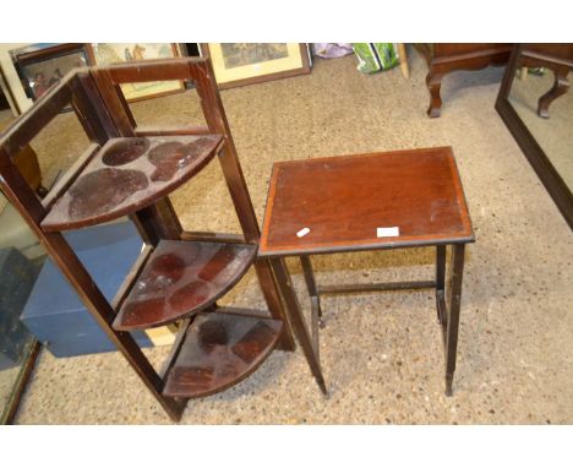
1. Camera distance of the top shelf of corner unit @ (x=130, y=178) (cm)?
141 cm.
2. What's the green bag @ (x=375, y=56)'s width (cm)?
17 cm.
3. How far is the top shelf of corner unit @ (x=130, y=178) away from the tapered table leg @ (x=453, y=314) (cm)?
72 cm.
4. Quick one: the bottom shelf of corner unit @ (x=219, y=353) or the top shelf of corner unit @ (x=130, y=178), which is bigger?
The top shelf of corner unit.
5. What's the actual width across the tapered table leg @ (x=453, y=314) (cm)?
2 cm.
6. depth of the tapered table leg @ (x=453, y=314)
(in cm)
151 cm.
